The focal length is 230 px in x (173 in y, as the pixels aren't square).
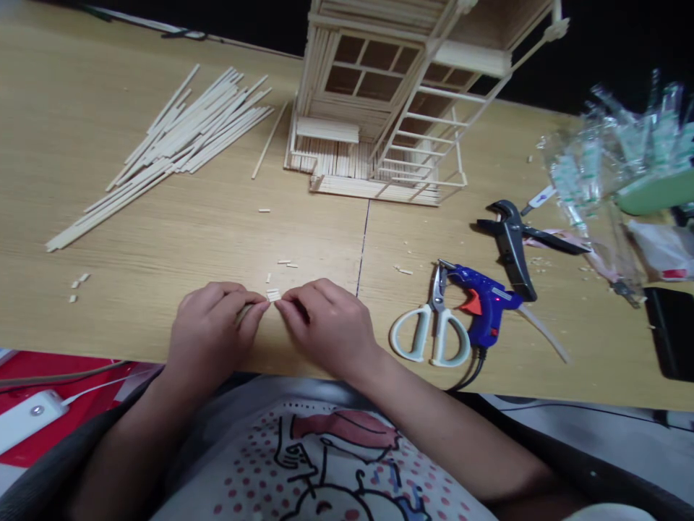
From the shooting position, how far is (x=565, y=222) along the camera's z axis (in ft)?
1.46

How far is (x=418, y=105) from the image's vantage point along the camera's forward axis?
39.9 centimetres

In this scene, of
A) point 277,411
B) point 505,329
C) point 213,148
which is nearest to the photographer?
point 277,411

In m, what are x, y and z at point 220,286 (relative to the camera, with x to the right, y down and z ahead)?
(-0.128, 0.034, 0.208)

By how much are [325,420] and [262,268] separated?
217 millimetres

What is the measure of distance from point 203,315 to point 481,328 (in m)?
0.32

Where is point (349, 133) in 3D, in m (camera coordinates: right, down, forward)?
(-0.002, -0.228, 0.320)

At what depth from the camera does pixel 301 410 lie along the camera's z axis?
0.23 m

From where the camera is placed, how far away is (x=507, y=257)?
37.0 cm

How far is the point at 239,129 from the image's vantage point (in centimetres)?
31.4

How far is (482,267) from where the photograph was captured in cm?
36.9

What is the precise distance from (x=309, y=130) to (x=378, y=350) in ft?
1.18

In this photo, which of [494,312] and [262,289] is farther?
[494,312]

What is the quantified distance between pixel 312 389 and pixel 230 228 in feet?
0.98

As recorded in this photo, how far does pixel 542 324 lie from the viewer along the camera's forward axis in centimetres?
36.7

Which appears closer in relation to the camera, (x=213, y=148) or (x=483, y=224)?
(x=213, y=148)

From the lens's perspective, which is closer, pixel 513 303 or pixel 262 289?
pixel 262 289

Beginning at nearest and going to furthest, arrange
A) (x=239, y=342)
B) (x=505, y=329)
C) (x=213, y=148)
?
(x=239, y=342), (x=213, y=148), (x=505, y=329)

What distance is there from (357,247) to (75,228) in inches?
13.65

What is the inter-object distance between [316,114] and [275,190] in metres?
0.15

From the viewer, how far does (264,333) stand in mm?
246

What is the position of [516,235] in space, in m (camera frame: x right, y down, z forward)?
(0.232, -0.046, 0.378)

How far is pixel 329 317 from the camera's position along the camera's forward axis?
201mm
